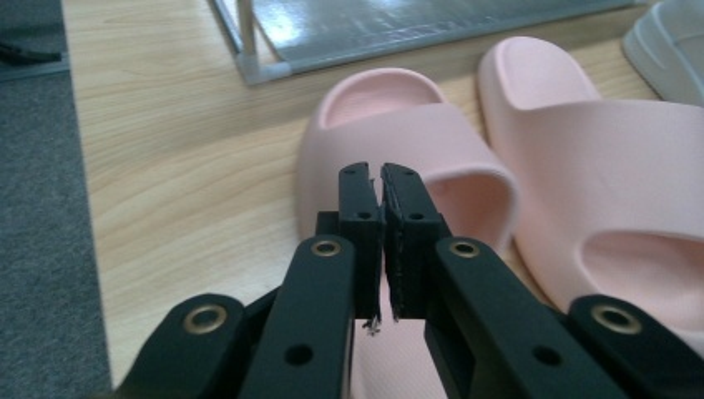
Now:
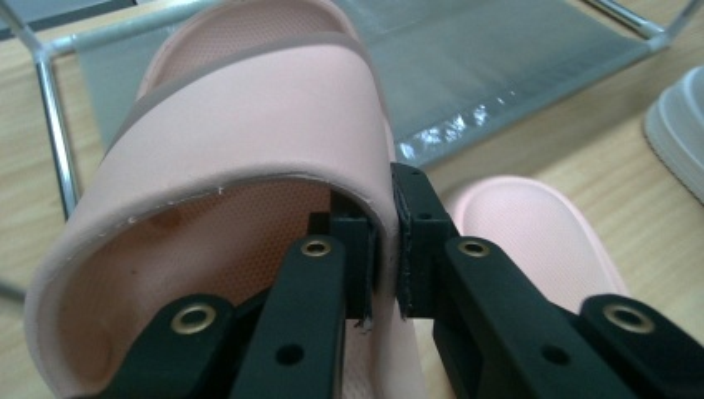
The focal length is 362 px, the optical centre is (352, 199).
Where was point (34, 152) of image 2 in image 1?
out of view
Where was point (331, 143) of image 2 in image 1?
out of view
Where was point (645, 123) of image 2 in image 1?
[623, 41]
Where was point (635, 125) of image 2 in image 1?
[616, 42]
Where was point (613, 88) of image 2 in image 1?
[604, 20]
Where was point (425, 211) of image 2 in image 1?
on the gripper
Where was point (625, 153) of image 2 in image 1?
[607, 56]
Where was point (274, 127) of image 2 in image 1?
out of view
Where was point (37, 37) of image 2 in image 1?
out of view
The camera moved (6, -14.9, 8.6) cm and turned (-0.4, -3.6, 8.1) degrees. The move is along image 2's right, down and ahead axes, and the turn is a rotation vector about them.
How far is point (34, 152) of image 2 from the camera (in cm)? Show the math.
Same point in image 1: out of view, so can't triangulate
Depth by eye ≈ 24.7 cm
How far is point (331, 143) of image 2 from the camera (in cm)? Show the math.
Same point in image 1: out of view, so can't triangulate
Depth by eye ≈ 9.0 cm
